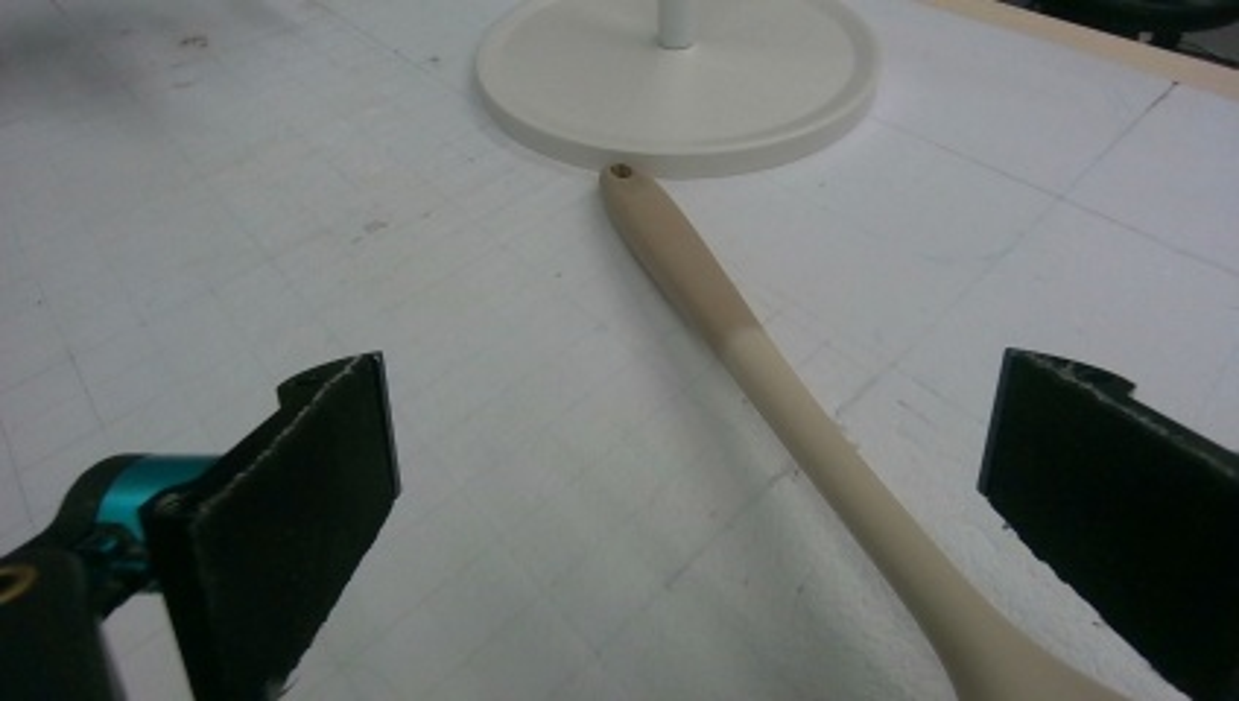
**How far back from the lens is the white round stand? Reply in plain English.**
As far as I can tell, the white round stand is 0.299 m from the camera.

